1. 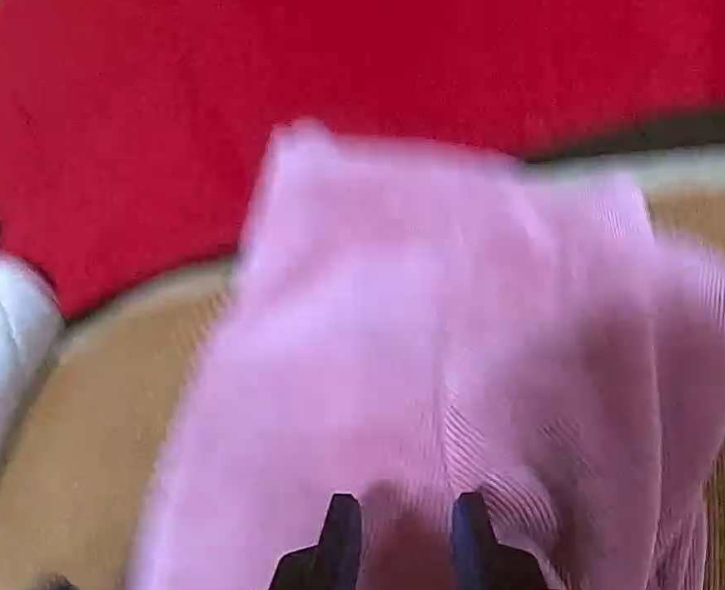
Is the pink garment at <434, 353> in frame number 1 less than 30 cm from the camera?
yes
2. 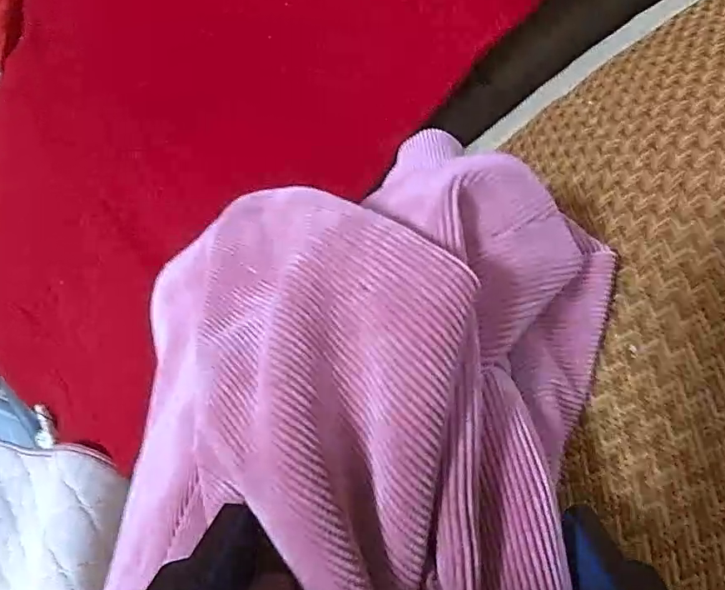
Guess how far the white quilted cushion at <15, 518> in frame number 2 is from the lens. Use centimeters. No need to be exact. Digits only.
73
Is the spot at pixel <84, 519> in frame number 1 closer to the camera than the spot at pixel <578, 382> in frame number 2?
no
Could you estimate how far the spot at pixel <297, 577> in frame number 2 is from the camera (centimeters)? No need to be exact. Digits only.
9
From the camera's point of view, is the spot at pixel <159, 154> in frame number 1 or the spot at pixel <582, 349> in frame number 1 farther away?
spot at pixel <159, 154> in frame number 1
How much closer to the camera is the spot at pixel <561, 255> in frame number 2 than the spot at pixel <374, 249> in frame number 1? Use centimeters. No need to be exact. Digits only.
5
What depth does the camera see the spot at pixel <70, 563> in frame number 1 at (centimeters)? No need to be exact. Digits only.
29
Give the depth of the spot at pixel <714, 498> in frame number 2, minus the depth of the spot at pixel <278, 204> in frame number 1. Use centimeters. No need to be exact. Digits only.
-11
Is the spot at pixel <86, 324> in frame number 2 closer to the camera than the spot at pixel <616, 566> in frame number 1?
no
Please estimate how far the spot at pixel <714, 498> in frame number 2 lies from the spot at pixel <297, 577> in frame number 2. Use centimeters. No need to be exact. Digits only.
9
